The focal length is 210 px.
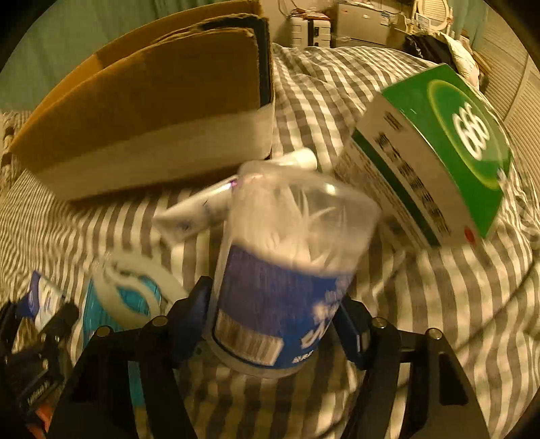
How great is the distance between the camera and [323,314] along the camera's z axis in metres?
0.074

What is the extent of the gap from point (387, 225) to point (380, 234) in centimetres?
1.4

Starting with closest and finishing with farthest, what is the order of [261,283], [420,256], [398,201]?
[261,283], [398,201], [420,256]

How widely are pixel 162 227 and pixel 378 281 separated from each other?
14.2 centimetres

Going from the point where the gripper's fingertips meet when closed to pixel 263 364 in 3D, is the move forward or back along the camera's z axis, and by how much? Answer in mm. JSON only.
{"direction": "back", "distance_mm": 54}

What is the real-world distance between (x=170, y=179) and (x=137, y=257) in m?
0.059

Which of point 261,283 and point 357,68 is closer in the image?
point 261,283

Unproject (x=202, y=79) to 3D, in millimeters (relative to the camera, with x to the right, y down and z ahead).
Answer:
(-29, -64, 70)

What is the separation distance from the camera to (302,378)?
0.304 ft

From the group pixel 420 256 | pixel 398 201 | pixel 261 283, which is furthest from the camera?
pixel 420 256

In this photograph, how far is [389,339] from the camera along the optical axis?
0.064 meters

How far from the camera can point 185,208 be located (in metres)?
0.117

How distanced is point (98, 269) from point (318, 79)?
29.2 cm

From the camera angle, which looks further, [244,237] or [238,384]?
[238,384]

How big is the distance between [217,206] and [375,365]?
11.1cm

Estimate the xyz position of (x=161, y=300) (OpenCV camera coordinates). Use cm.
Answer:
(-6.7, 4.5, 11.0)

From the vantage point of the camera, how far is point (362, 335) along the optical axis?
70mm

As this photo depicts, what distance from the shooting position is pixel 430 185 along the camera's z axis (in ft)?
0.218

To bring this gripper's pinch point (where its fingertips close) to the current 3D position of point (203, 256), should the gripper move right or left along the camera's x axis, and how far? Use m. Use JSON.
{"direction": "left", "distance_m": 0.044}

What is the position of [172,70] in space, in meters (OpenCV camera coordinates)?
(-0.041, -0.065, 0.062)

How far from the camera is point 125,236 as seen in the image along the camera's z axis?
0.424 feet

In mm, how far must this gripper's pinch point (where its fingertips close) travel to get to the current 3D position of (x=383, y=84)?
255

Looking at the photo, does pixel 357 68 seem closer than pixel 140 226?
No

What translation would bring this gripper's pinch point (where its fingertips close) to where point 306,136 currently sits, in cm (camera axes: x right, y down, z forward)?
(2.9, -11.1, 3.1)

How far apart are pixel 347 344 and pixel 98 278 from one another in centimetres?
16.7

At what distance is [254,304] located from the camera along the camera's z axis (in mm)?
70

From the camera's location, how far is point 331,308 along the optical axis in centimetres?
7.5
